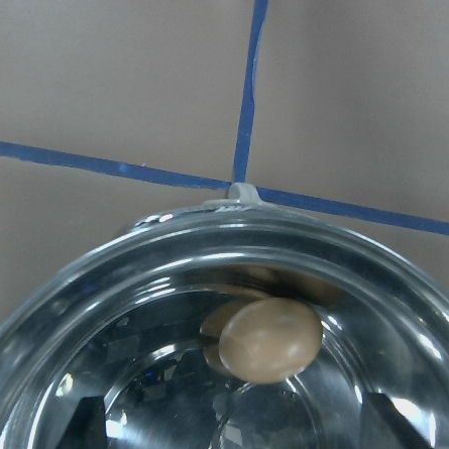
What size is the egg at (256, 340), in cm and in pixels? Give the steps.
Actual span ≈ 5.2 cm
Edges: (219, 340), (321, 340)
Apparent span = 321 − 219 = 102 px
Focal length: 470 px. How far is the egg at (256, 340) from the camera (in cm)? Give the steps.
Depth = focal length × actual span / apparent span = 470 × 5.2 / 102 = 24.0 cm
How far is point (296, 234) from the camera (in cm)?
19.0
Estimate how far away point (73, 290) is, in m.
0.171
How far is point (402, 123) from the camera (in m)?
0.349
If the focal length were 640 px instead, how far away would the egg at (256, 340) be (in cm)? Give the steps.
Depth = focal length × actual span / apparent span = 640 × 5.2 / 102 = 32.6 cm
